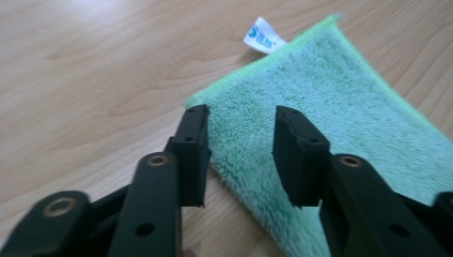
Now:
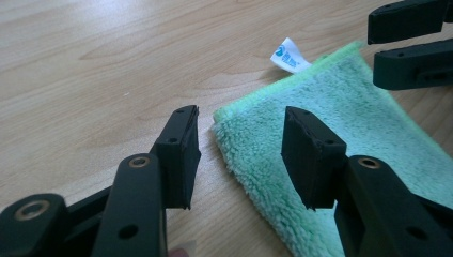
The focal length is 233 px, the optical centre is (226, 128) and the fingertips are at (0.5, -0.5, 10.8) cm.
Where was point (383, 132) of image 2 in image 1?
[364, 107]
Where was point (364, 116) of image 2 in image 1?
[345, 92]
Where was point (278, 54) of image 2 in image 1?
[251, 35]
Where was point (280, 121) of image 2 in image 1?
[253, 104]
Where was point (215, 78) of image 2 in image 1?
[189, 67]
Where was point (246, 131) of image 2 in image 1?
[217, 118]
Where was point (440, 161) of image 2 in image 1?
[424, 131]
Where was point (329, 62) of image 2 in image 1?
[306, 39]
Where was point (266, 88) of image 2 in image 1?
[238, 71]
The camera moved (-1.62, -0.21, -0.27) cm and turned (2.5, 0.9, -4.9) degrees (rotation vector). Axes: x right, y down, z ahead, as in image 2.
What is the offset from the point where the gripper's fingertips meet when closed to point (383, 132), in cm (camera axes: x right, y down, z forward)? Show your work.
Same point in image 1: (364, 107)
Lens distortion: small
Corrected for the turn = (364, 107) rotated by (-2.5, -0.9, 4.9) degrees = (360, 129)
Disparity in x = 360 - 383 = -23 px
Pixels from centre = 360 - 226 = 134 px
Depth = (focal length · move right - pixels from centre · move ahead) / disparity = (233 · (-1.62) - 134 · (-0.27)) / (-23) = (-377.46 - (-36.18)) / (-23) = -341.28 / (-23) = 14.8 cm
Right of the camera = (x - centre x) · depth / focal length = (383 - 226) · 14.8 / 233 = 10.0 cm
Down from the camera = (y - centre y) · depth / focal length = (132 - 128) · 14.8 / 233 = 0.3 cm
Offset = (right, down, depth) - fingertips = (10.0, 0.3, 14.8) - (0.5, -0.5, 10.8) = (9.5, 0.8, 4.0) cm
Between the fingers? no
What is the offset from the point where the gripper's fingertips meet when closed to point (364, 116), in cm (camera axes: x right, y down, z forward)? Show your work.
Same point in image 1: (345, 92)
Lens distortion: small
Corrected for the turn = (345, 92) rotated by (-2.5, -0.9, 4.9) degrees = (342, 113)
Disparity in x = 342 - 364 = -22 px
Pixels from centre = 342 - 226 = 116 px
Depth = (focal length · move right - pixels from centre · move ahead) / disparity = (233 · (-1.62) - 116 · (-0.27)) / (-22) = (-377.46 - (-31.32)) / (-22) = -346.14 / (-22) = 15.7 cm
Right of the camera = (x - centre x) · depth / focal length = (364 - 226) · 15.7 / 233 = 9.3 cm
Down from the camera = (y - centre y) · depth / focal length = (116 - 128) · 15.7 / 233 = -0.8 cm
Offset = (right, down, depth) - fingertips = (9.3, -0.8, 15.7) - (0.5, -0.5, 10.8) = (8.8, -0.3, 4.9) cm
Between the fingers? no
